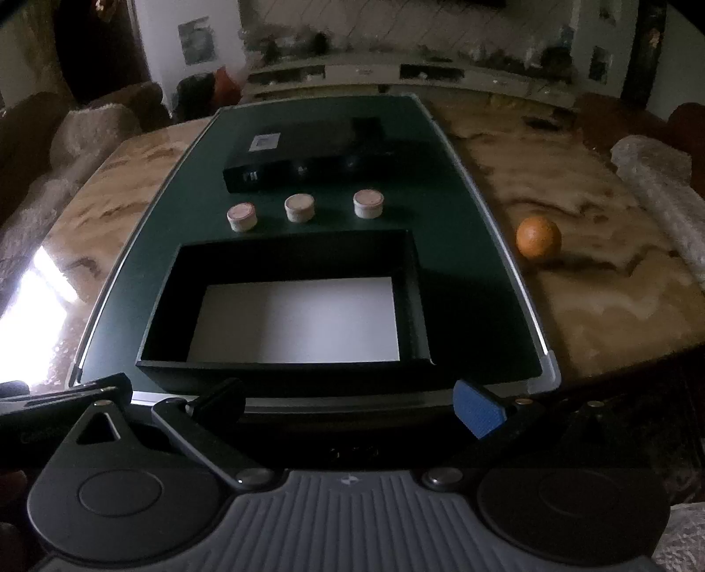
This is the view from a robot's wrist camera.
Input: Check if point column 255, row 152 is closer to camera than the marble-patterned table at column 594, row 286. If it isn't there, say can't see it.
Output: No.
Input: How far is point column 342, row 278 located from the orange at column 538, row 238? (in metres) Round it. Use a full sentence. If it isn't there, say can't see it.
Output: The vector from point column 342, row 278 to the orange at column 538, row 238 has a length of 0.25 m.
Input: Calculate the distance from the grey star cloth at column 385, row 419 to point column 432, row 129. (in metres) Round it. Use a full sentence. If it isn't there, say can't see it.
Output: can't see it
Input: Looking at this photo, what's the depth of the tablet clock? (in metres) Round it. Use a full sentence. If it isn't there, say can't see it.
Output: can't see it
